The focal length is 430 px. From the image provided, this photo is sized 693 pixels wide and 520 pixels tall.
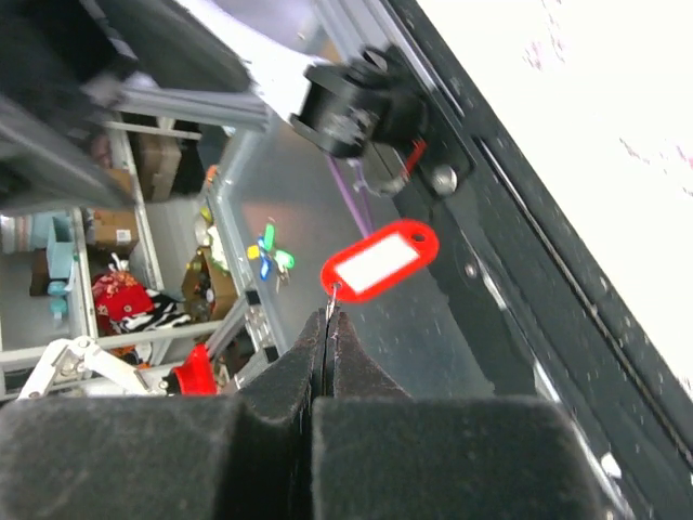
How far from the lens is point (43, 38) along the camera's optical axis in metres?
0.165

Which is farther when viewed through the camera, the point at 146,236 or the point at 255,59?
the point at 146,236

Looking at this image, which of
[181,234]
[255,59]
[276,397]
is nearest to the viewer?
[276,397]

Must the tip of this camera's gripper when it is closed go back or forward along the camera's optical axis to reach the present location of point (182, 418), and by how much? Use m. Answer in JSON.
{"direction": "back", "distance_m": 0.116}

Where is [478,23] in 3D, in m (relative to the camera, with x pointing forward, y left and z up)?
(0.420, -0.128, 0.238)

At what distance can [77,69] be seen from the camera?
0.177 m

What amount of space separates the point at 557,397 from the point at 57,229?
2144mm

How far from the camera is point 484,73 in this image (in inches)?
16.44

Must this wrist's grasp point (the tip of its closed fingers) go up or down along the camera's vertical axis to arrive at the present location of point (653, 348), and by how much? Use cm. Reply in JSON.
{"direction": "down", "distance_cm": 4.7}

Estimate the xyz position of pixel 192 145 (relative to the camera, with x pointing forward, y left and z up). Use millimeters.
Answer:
(2584, 960, 711)

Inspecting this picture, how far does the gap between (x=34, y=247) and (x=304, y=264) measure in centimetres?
188.9

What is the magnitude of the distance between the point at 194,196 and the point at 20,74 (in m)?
2.887

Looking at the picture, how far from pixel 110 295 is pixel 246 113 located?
144.0 cm

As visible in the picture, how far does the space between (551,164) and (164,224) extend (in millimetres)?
2662

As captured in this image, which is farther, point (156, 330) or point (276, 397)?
point (156, 330)

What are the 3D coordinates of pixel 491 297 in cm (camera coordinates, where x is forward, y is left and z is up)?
(42.6, -14.2, -3.5)

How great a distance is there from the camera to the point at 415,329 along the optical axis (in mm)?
508

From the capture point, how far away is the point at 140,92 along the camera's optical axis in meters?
0.623

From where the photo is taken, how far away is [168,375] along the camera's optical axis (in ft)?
3.071

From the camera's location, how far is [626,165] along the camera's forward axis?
328 millimetres

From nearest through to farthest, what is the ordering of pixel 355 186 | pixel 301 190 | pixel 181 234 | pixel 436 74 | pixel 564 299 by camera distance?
pixel 564 299 < pixel 436 74 < pixel 355 186 < pixel 301 190 < pixel 181 234

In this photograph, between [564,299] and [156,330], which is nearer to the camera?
[564,299]

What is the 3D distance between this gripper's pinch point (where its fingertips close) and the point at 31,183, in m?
0.118

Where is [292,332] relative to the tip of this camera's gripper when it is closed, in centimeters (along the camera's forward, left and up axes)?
(57.7, 9.0, -9.9)

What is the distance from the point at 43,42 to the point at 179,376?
883 mm

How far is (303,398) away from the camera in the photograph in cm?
7.4

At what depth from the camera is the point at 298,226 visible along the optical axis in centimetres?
69.5
